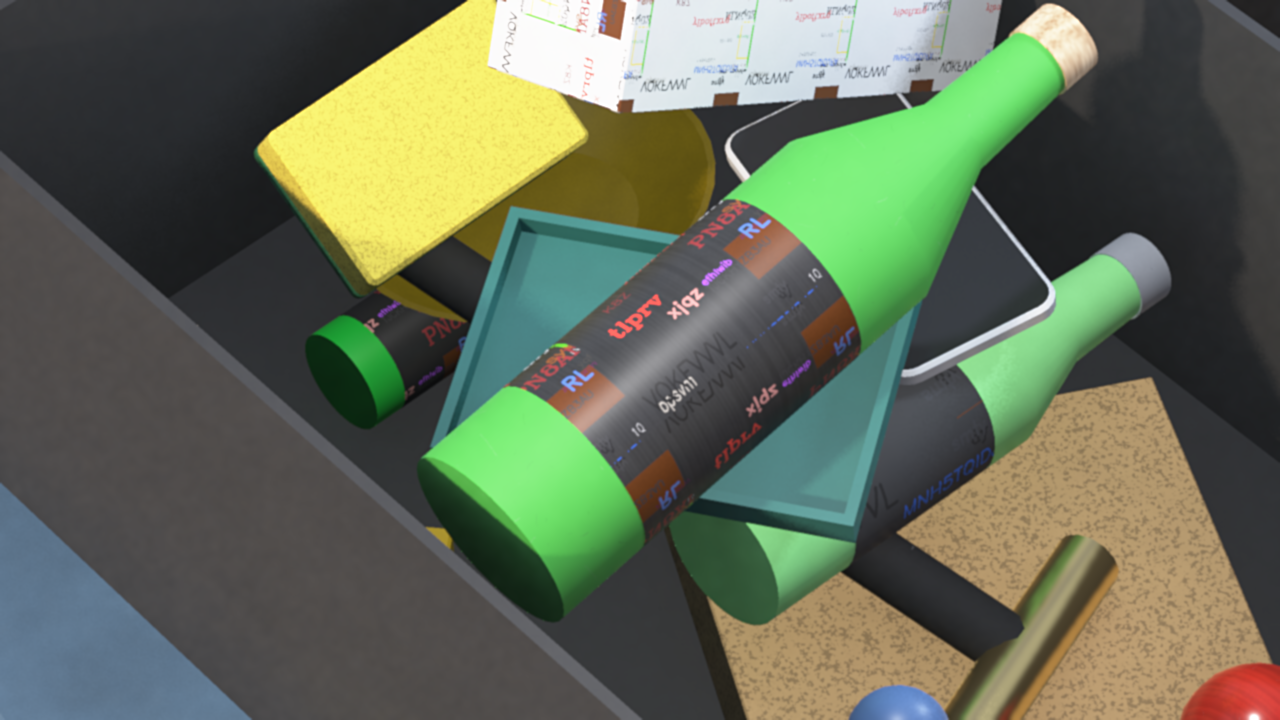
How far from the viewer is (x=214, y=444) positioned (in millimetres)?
1620

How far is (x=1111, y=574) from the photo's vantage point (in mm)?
1716

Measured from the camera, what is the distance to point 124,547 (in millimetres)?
1750

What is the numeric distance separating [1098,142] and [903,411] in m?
0.194

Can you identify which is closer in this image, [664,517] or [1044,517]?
[664,517]

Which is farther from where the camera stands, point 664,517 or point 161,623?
point 161,623

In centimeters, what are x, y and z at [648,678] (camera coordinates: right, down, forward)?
(0.3, 12.6, 175.6)

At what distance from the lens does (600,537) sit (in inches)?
61.14

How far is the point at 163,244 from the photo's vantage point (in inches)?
73.02

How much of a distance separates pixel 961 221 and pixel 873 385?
96 mm

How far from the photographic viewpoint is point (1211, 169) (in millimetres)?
1755

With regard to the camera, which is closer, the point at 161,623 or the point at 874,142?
the point at 874,142

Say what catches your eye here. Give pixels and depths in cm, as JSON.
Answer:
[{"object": "sponge", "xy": [415, 149], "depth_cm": 169.4}]

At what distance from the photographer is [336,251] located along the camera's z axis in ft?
5.543

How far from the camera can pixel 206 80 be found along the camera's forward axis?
1808mm

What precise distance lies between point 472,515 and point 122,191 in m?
0.313

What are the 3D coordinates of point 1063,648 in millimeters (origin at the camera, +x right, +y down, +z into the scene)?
(162, 110, 1693)

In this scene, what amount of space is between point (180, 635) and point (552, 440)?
0.880ft
